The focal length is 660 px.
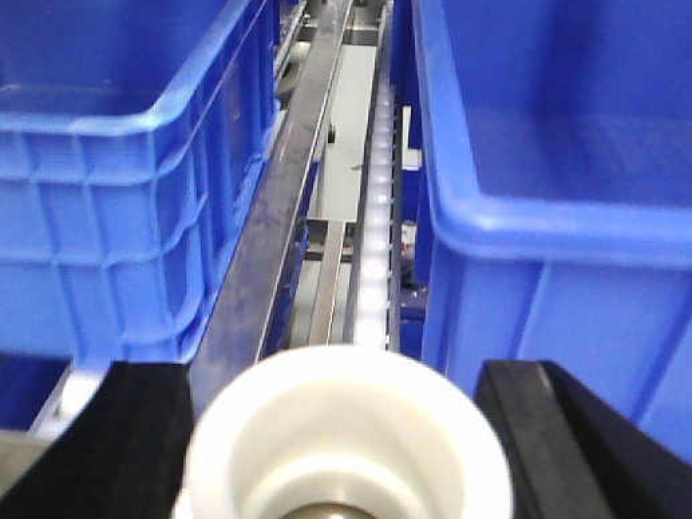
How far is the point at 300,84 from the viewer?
71.0cm

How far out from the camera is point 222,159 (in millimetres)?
443

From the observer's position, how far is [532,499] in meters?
0.09

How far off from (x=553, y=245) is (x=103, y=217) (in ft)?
0.74

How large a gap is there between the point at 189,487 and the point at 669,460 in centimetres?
6.3

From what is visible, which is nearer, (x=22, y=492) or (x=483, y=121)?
(x=22, y=492)

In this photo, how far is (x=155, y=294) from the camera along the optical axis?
37.4 centimetres

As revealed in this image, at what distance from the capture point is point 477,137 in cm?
65.1

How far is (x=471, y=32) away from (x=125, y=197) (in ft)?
1.44

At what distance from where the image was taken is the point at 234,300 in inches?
16.76

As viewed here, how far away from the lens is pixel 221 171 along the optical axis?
0.45 m

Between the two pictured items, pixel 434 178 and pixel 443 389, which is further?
pixel 434 178

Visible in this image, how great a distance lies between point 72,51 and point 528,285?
1.931ft

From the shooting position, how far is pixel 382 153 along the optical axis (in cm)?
63.1

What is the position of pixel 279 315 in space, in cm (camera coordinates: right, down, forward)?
(-4.5, 3.7, 44.1)

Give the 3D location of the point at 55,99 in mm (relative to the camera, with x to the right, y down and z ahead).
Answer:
(-303, -167, 682)

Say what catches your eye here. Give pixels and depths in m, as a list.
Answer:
- white round fitting (346, 452): 0.112 m

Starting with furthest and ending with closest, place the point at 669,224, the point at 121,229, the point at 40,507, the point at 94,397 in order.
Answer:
1. the point at 121,229
2. the point at 669,224
3. the point at 94,397
4. the point at 40,507
